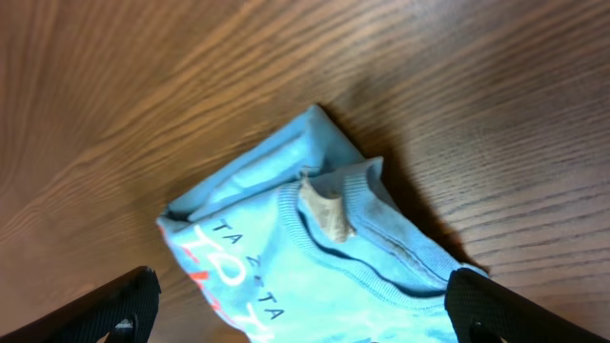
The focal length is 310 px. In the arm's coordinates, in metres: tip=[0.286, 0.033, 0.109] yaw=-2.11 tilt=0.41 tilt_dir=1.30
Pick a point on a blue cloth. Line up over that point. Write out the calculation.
Blue cloth: at (297, 287)
Going straight down, the gripper lands at: (361, 168)
Gap right in the image ≈ -0.038 m
Gap up in the image ≈ -0.114 m
Image right, in the arm's axes = (cos(yaw), sin(yaw)) = (cos(-2.11), sin(-2.11)) = (-0.513, -0.858)
Image up, in the arm's axes = (-sin(yaw), cos(yaw)) = (0.858, -0.513)
Move = gap right · image right + gap up · image up = -0.038 · (-0.513, -0.858) + (-0.114) · (0.858, -0.513) = (-0.078, 0.091) m
New position = tip + move = (0.286, 0.033) + (-0.078, 0.091) = (0.208, 0.124) m
Distance to move = √((-0.078)² + 0.091²) = 0.120 m
Lined up already (within 0.02 m)? 0.120 ≥ 0.02, so no
